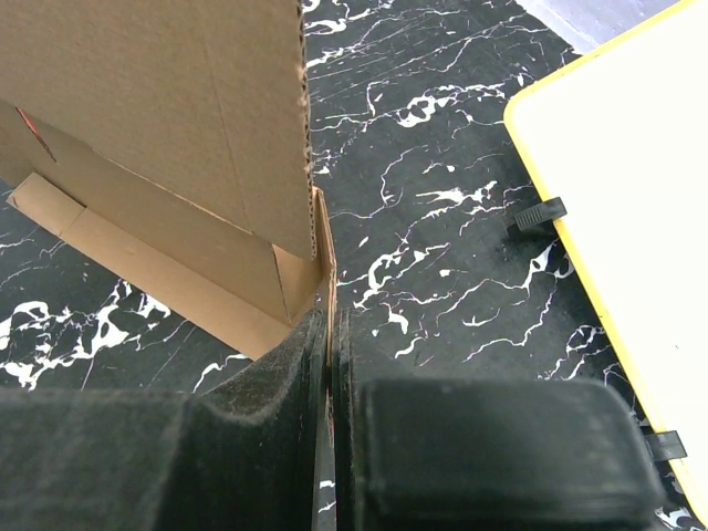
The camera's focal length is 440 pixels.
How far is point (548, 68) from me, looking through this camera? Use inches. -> 15.5
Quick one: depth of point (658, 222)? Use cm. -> 25.7
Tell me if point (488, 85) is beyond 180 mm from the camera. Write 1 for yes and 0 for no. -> 1
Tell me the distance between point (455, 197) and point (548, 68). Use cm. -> 17.9
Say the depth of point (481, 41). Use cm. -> 40.5
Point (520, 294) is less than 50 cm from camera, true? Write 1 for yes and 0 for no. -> 1
